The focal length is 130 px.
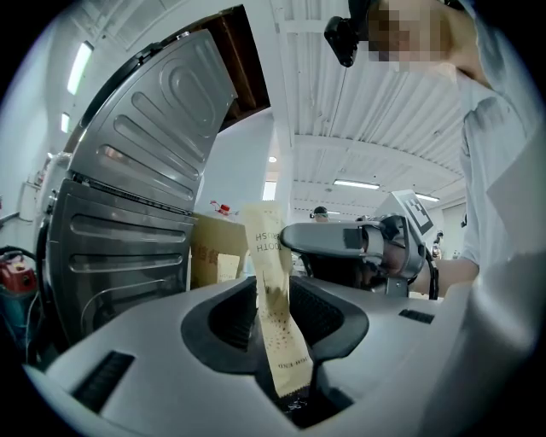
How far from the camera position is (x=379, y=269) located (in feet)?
0.35

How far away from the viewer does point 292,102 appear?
139.8 cm

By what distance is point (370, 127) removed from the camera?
5.051 ft

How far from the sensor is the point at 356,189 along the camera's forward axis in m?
3.67

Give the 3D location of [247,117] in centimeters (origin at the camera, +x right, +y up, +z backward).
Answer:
(-35.6, 133.5, -147.5)

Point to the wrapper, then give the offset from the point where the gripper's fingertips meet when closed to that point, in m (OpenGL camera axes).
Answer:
(275, 306), offset (-0.006, -0.040, -0.006)

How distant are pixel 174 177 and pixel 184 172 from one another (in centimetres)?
5.6

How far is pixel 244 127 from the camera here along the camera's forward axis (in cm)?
158.7

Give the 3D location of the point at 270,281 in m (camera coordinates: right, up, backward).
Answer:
(-0.003, -0.064, -0.118)

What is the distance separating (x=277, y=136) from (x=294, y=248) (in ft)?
7.21

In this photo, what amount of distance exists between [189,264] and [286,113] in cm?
192.6

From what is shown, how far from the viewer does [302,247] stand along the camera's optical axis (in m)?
0.12

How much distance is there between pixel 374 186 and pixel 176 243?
383.3 cm

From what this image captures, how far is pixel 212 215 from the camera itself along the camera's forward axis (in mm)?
775

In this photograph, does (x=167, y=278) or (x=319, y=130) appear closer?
(x=167, y=278)

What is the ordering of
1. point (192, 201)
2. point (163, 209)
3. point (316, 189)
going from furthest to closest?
point (316, 189)
point (192, 201)
point (163, 209)

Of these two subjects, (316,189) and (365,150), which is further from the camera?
(316,189)

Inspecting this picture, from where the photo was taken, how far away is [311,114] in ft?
5.27
